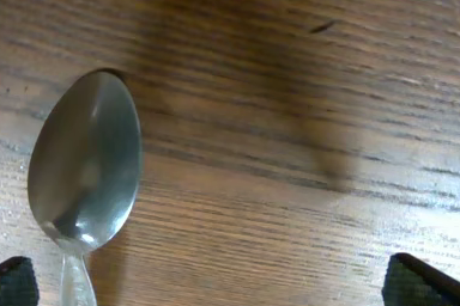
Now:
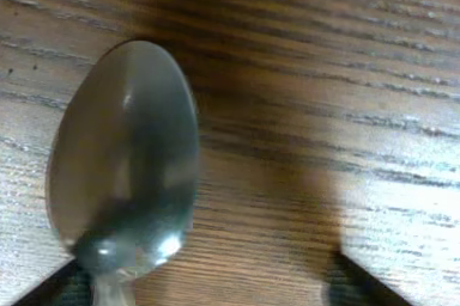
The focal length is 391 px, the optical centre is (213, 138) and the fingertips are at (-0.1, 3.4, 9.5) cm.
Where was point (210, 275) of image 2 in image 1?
[160, 260]
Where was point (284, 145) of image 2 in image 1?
[214, 153]
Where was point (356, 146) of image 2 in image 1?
[268, 156]
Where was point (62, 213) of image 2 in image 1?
[42, 199]
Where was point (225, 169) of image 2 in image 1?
[169, 171]
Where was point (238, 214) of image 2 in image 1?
[181, 208]
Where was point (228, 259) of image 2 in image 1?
[175, 247]
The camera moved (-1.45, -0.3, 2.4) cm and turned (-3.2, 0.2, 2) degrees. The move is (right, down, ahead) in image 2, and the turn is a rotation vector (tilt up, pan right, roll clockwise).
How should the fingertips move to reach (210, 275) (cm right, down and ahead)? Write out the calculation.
In image 1: (160, 260)
Lens distortion: small
Without the rotation = (160, 260) rotated by (3.2, -0.2, -2) degrees = (163, 238)
Parallax in x = 163 - 210 = -47 px
Pixels from centre = 163 - 213 = -50 px
Depth = (focal length * move right - pixels from centre * move ahead) / parallax = (391 * (-1.45) - (-50) * 2.4) / (-47) = (-566.95 - (-120)) / (-47) = -446.95 / (-47) = 9.5 cm
Right of the camera = (x - centre x) * depth / focal length = (210 - 213) * 9.5 / 391 = -0.1 cm
Down from the camera = (y - centre y) * depth / focal length = (275 - 138) * 9.5 / 391 = 3.3 cm
Offset = (right, down, depth) - fingertips = (-0.1, 3.3, 9.5) - (-0.1, 3.4, 9.5) = (0.0, -0.1, 0.0) cm
Would closing now pinch that exact spot? yes
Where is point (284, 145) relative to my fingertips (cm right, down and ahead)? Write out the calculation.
In image 1: (214, 153)
Lens distortion: small
Without the rotation = (214, 153) rotated by (3.2, -0.2, -2) degrees = (213, 131)
Parallax in x = 213 - 284 = -71 px
Pixels from centre = 213 - 213 = 0 px
Depth = (focal length * move right - pixels from centre * move ahead) / parallax = (391 * (-1.45) - 0 * 2.4) / (-71) = (-566.95 - 0) / (-71) = -566.95 / (-71) = 8.0 cm
Right of the camera = (x - centre x) * depth / focal length = (284 - 213) * 8.0 / 391 = 1.5 cm
Down from the camera = (y - centre y) * depth / focal length = (145 - 138) * 8.0 / 391 = 0.1 cm
Offset = (right, down, depth) - fingertips = (1.5, 0.1, 8.0) - (-0.1, 3.4, 9.5) = (1.6, -3.3, -1.5) cm
Would closing now pinch that exact spot? no
